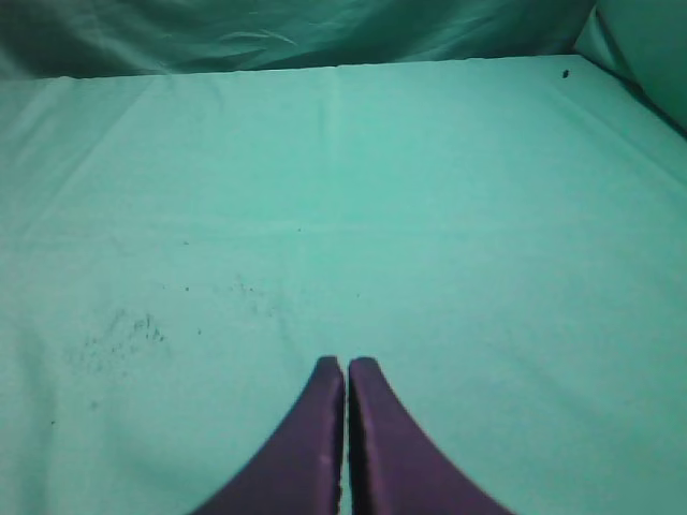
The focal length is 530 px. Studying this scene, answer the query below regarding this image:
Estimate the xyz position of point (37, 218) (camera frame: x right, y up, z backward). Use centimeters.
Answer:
(-25.5, 1.7, -43.9)

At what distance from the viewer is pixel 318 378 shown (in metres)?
0.103

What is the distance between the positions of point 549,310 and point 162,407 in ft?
0.748

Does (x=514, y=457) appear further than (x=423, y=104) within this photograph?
No

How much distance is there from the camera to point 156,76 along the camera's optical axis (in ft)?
2.278

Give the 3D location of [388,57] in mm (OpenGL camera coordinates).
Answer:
(56, 243, -708)

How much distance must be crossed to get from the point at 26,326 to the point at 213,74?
0.443 m

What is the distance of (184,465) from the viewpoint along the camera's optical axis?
254mm

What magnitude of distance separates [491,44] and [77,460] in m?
0.645

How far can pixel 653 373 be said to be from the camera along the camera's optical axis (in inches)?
11.00

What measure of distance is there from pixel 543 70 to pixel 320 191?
0.350 metres

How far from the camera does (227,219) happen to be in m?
0.420

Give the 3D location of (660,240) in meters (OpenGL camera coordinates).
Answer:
(0.216, -0.001, -0.365)

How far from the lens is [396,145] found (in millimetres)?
501

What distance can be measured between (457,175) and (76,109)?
45.6cm

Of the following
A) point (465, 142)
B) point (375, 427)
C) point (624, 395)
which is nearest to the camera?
point (375, 427)

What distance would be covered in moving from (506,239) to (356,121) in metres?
0.233

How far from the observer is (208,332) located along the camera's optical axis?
0.323 metres

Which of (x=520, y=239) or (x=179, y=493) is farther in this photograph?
(x=520, y=239)

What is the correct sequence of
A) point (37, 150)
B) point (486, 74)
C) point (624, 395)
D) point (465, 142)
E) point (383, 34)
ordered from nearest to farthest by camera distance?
point (624, 395), point (465, 142), point (37, 150), point (486, 74), point (383, 34)

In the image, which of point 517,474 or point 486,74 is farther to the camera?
point 486,74

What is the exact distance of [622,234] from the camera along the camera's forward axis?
373 millimetres

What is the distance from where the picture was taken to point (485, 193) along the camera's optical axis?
425 millimetres
